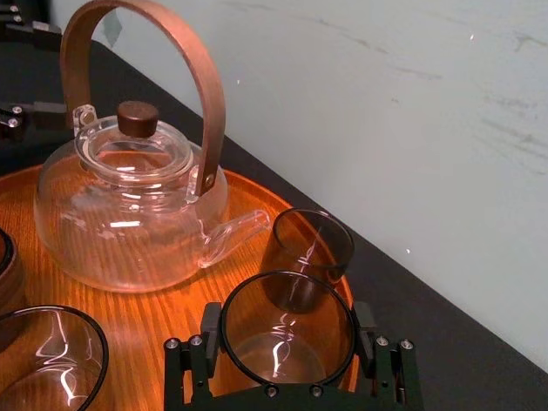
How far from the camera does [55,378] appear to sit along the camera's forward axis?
0.655 ft

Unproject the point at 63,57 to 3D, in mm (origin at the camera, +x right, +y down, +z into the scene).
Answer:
(-140, -98, 228)

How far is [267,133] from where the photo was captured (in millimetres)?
454

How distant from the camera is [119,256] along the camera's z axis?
9.01 inches

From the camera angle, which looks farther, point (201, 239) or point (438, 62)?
point (438, 62)

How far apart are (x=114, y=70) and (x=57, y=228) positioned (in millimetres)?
466

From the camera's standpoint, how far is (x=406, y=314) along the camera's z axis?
1.027 ft

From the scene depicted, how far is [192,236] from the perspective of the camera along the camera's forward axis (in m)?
0.24

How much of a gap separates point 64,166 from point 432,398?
1.033ft

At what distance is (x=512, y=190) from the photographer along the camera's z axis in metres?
0.28

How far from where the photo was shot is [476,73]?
0.901 feet

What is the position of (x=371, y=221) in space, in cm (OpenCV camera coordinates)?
(10.9, 1.8, 38.5)

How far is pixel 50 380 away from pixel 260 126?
354 millimetres

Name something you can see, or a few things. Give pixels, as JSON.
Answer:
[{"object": "smoky glass", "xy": [289, 332]}]

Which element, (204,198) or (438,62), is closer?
(204,198)

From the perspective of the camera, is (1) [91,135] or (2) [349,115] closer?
(1) [91,135]

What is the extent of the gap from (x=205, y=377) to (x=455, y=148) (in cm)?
27.7

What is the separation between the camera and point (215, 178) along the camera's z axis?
26.3cm
